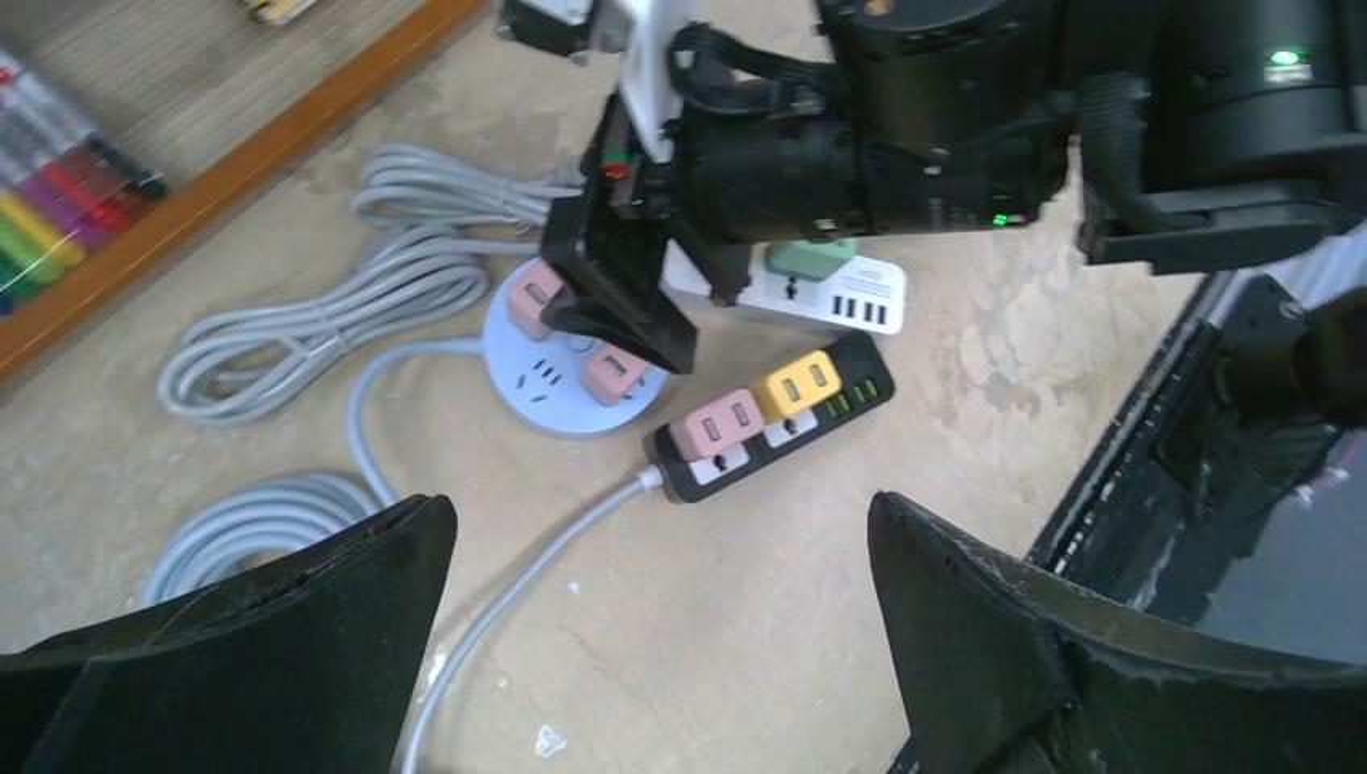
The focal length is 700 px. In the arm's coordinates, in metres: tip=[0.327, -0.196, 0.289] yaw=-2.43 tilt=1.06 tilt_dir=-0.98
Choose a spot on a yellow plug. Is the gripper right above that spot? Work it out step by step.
Yellow plug: at (800, 386)
Spot straight below the gripper: (579, 535)
Offset right in the image ≈ 0.112 m
Offset up in the image ≈ 0.079 m
Image right, in the arm's axes = (cos(yaw), sin(yaw)) = (cos(-2.43), sin(-2.43)) = (-0.757, -0.653)
Image up, in the arm's axes = (-sin(yaw), cos(yaw)) = (0.653, -0.757)
Move = offset right × image right + offset up × image up = 0.112 × (-0.757, -0.653) + 0.079 × (0.653, -0.757) = (-0.033, -0.133) m
Target = tip + move = (0.327, -0.196) + (-0.033, -0.133) = (0.294, -0.329) m
Length of the move = √((-0.033)² + (-0.133)²) = 0.137 m
Lined up (within 0.02 m)? 0.137 ≥ 0.02, so no
